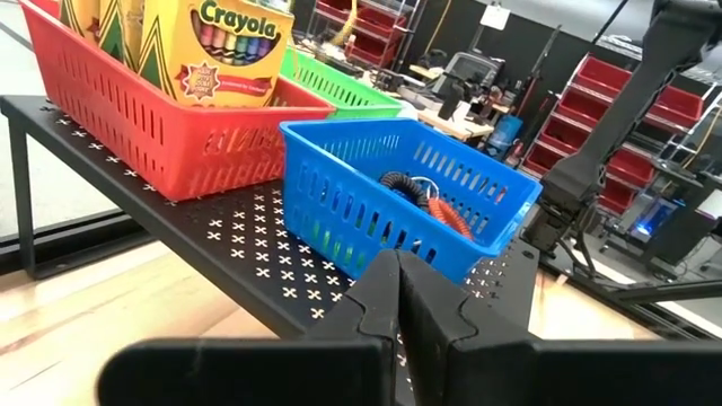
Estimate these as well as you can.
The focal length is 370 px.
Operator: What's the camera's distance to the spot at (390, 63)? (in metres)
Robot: About 4.65 m.
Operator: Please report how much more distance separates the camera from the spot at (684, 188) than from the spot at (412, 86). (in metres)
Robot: About 0.95 m.
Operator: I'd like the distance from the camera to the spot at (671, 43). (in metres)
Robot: About 0.49 m.
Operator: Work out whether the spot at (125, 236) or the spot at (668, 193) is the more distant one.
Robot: The spot at (668, 193).
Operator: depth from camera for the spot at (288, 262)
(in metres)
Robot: About 0.18 m.
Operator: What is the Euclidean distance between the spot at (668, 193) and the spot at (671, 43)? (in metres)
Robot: About 3.68 m.
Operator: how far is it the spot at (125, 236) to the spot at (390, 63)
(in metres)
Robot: About 4.73 m.
